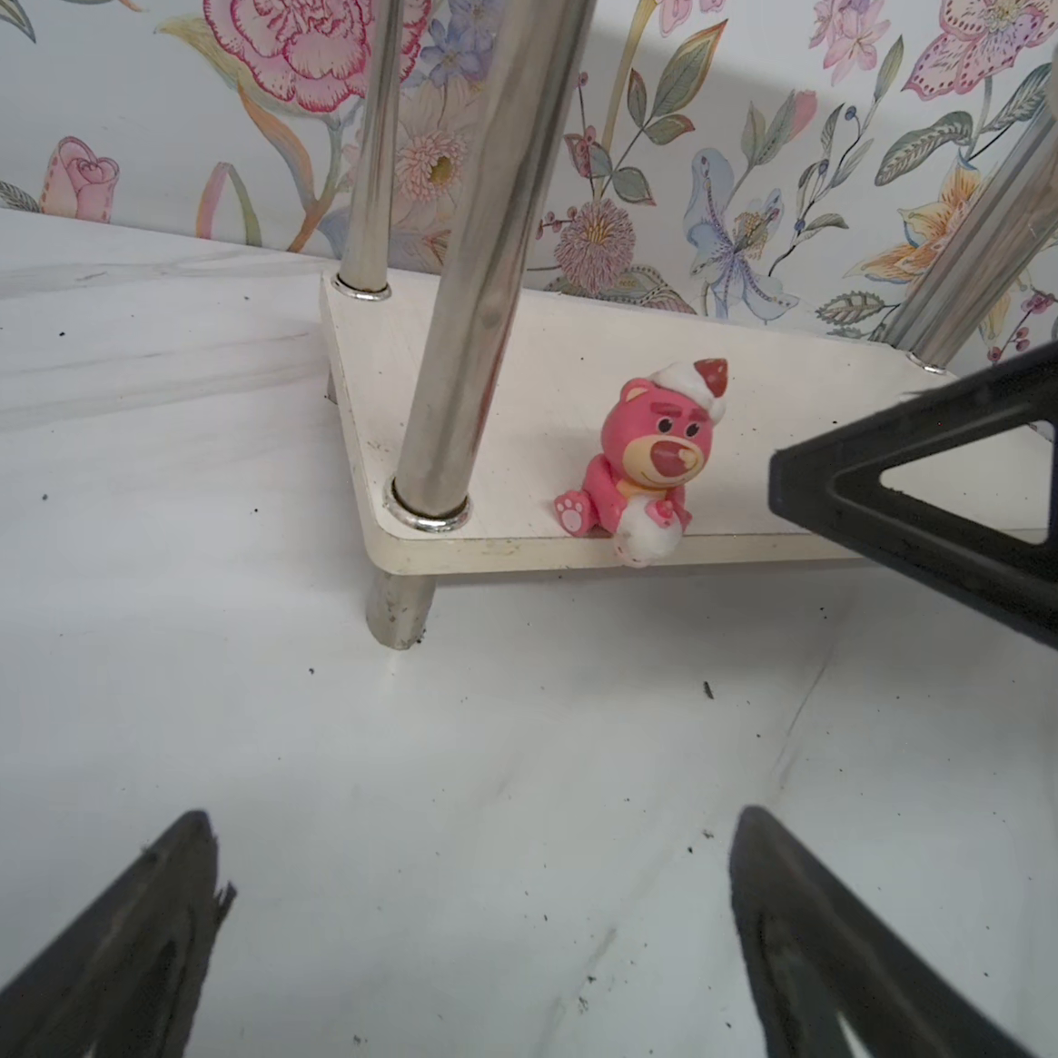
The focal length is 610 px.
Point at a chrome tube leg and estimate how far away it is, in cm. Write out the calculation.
Pixel: (463, 251)
Edges: (458, 235), (527, 252)
Size in pixels = sqrt((527 - 458)^2 + (252 - 235)^2) = 71 px
Physical size ≈ 1.8 cm
Distance = focal length * physical size / size in pixels = 610 * 1.8 / 71 = 15.5 cm
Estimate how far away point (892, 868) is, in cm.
23.2
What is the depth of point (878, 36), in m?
0.575
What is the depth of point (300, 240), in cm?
53.6
